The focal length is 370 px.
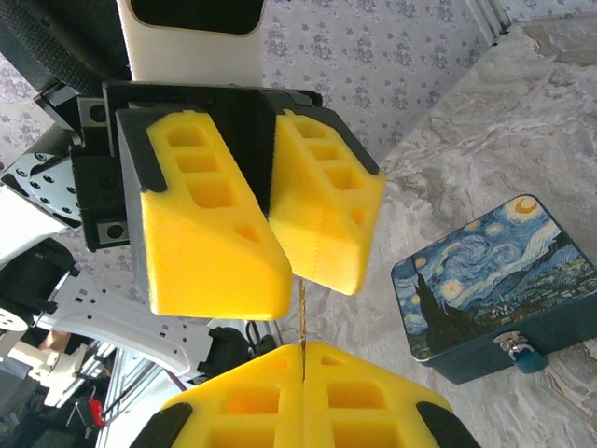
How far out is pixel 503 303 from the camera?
326 mm

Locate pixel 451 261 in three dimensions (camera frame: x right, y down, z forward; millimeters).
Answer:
(161, 41, 388)

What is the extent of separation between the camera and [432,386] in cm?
40.4

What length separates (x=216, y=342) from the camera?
52.8 centimetres

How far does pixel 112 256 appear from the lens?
28.38 inches

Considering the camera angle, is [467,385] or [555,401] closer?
[555,401]

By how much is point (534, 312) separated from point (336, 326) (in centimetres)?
30.4

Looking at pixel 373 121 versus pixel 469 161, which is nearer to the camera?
pixel 469 161

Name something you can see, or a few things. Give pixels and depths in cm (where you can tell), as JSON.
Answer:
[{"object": "padlock", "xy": [520, 353], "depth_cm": 32.3}, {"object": "thin brass key", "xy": [303, 317]}, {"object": "tin", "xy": [486, 271], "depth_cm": 35.4}]

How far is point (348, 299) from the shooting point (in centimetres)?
57.5

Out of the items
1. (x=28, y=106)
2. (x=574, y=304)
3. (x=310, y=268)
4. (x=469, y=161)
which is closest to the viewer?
(x=310, y=268)

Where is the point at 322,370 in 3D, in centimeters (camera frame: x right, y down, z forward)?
(0.5, 3.0, 7.6)

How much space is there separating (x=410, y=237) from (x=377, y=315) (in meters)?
0.131

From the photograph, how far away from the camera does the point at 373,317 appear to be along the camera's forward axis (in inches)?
20.39

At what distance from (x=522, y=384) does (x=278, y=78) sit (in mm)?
577

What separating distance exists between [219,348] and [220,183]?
480 mm

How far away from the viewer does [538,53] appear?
1.912ft

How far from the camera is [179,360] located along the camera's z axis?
48.5 cm
